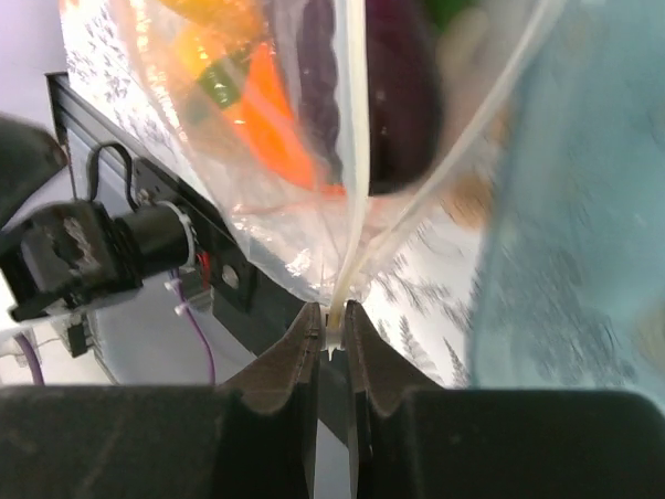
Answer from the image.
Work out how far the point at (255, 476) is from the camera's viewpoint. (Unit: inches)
About 1.7 in.
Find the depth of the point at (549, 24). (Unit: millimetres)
Its depth is about 167 mm.
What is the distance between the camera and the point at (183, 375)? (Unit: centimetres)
It's about 55.7 cm away.
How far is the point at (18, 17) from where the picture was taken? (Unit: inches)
Roughly 19.1 in.
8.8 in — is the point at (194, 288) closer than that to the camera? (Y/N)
N
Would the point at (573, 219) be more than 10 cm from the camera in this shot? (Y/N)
Y
